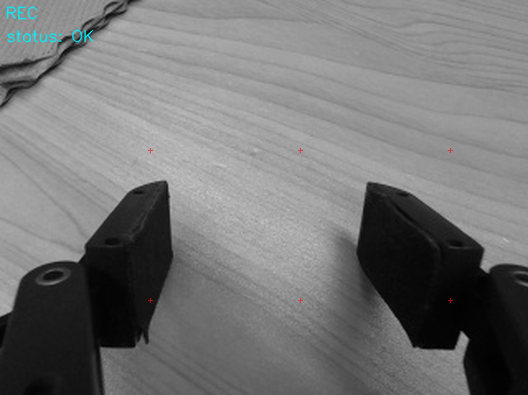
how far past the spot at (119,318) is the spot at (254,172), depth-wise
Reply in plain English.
by 0.057 m
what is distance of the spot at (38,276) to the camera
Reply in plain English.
Approximately 0.060 m.
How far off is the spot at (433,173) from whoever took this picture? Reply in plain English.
Depth: 0.126 m.
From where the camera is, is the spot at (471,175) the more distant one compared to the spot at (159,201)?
Yes
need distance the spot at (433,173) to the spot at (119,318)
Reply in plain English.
Around 0.108 m.
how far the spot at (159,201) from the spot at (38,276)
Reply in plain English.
~0.030 m
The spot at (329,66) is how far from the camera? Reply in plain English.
Estimated at 0.149 m.
